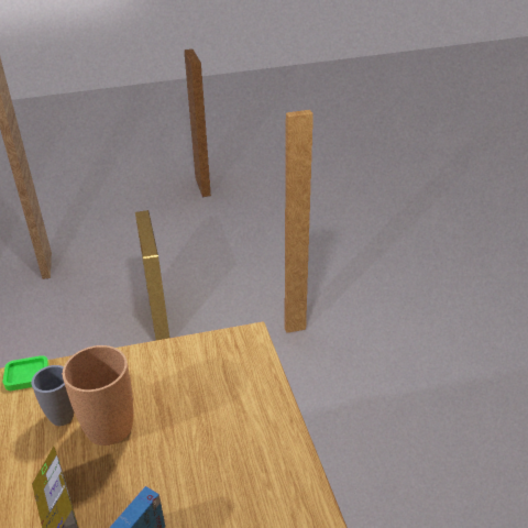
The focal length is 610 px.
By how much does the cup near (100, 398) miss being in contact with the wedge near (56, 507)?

Around 5.7 cm.

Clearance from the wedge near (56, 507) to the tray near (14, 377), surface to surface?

Around 20.1 cm.

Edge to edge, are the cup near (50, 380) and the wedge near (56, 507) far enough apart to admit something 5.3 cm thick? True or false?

True.

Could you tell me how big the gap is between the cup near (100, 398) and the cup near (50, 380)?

Around 0.8 cm.

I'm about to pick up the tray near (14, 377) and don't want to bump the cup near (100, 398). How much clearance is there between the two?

Around 12.5 cm.

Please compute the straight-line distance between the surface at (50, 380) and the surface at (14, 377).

Around 13.1 cm.

